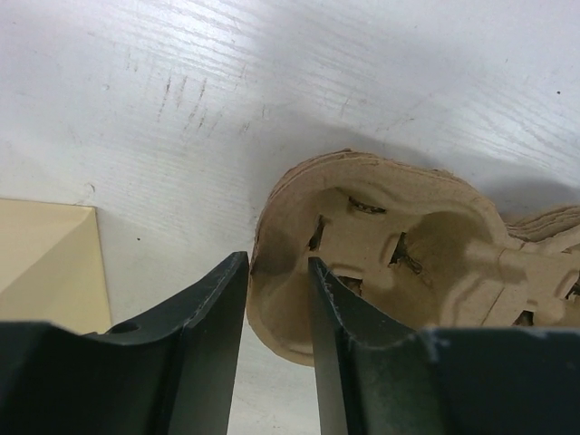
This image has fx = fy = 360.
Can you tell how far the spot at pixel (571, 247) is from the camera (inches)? ~6.6 in
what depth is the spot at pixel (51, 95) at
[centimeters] ~17.4 cm
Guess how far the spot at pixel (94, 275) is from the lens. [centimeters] ~20.4 cm
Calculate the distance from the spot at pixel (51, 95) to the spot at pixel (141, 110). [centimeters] ~4.4 cm
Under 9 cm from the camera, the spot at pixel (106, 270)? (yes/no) no
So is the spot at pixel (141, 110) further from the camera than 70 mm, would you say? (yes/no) yes
